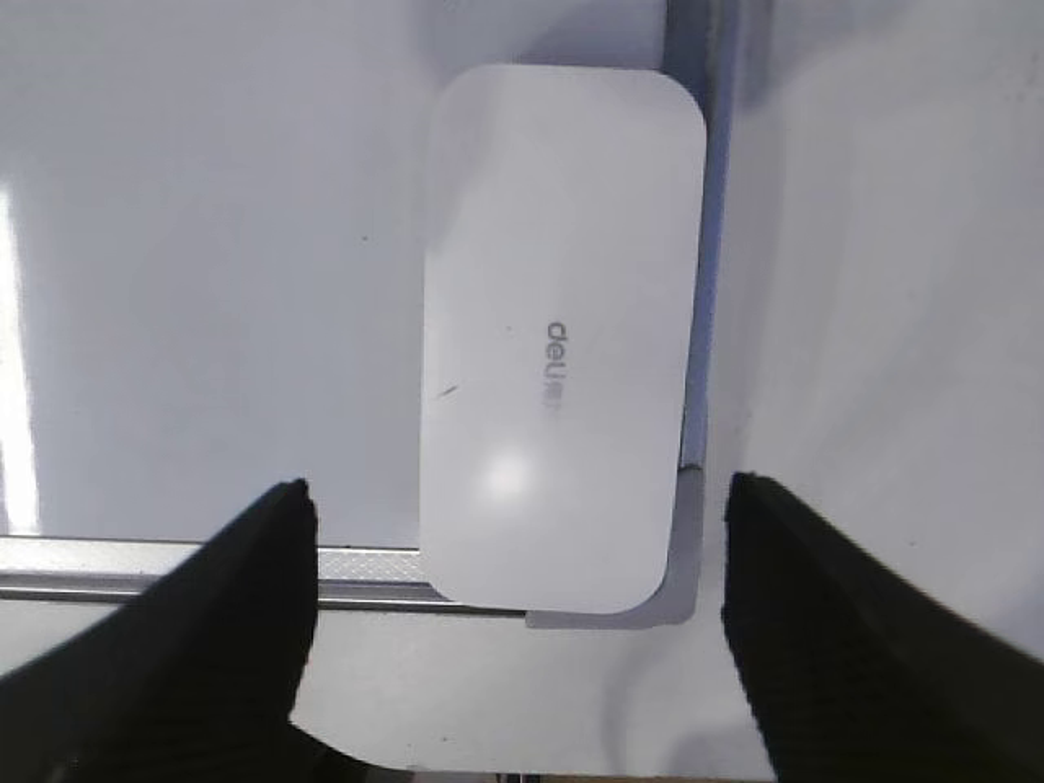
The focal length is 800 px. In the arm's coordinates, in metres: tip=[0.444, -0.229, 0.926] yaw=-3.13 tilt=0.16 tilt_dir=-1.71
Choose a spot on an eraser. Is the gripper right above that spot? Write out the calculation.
Eraser: at (558, 335)
Spot straight below the gripper: (506, 399)
Offset right in the picture: about 0.012 m
Offset up in the picture: about 0.015 m
Picture right, in the arm's axes = (cos(yaw), sin(yaw)) = (cos(-3.13), sin(-3.13)) = (-1.000, -0.012)
Picture up, in the arm's axes = (-sin(yaw), cos(yaw)) = (0.012, -1.000)
Move = offset right * picture right + offset up * picture up = 0.012 * (-1.000, -0.012) + 0.015 * (0.012, -1.000) = (-0.012, -0.015) m
Target = tip + move = (0.444, -0.229) + (-0.012, -0.015) = (0.432, -0.244) m
Distance to move = sqrt((-0.012)^2 + (-0.015)^2) = 0.019 m
Lined up (within 0.02 m)? 0.019 < 0.02, so yes
